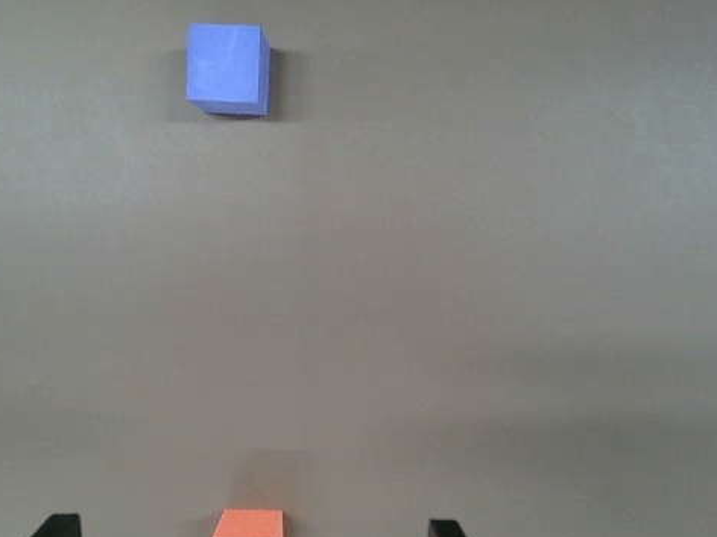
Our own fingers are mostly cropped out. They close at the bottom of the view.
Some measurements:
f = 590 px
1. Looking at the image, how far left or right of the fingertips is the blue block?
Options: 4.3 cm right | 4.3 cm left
4.3 cm left
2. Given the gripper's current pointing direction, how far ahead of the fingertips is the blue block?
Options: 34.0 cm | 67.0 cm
34.0 cm
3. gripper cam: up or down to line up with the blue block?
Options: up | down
up
